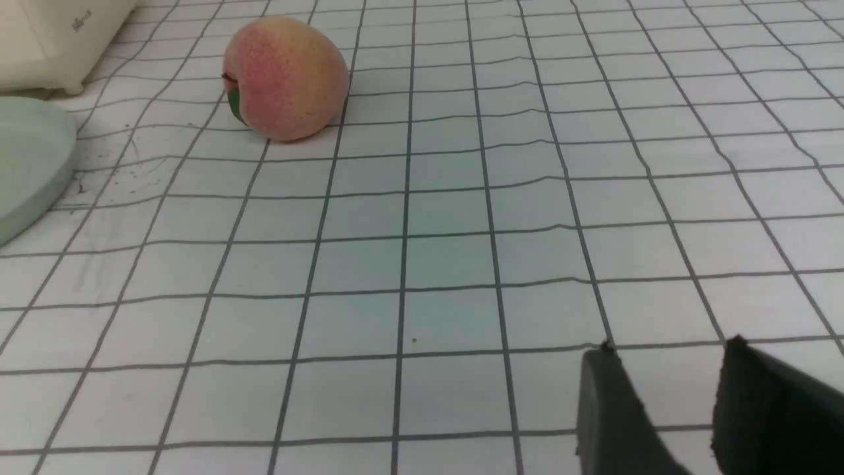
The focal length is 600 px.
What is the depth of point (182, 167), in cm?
38.7
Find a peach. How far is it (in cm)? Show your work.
Position in the image: (285, 78)
Endpoints: (253, 130), (315, 29)
Size in the image = √((315 − 253)² + (130 − 29)²) = 119 px
Actual size ≈ 7.5 cm
Distance = focal length × actual size / size in the image = 600 × 7.5 / 119 = 37.8 cm
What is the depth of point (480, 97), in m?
0.434
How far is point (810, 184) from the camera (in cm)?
33.7
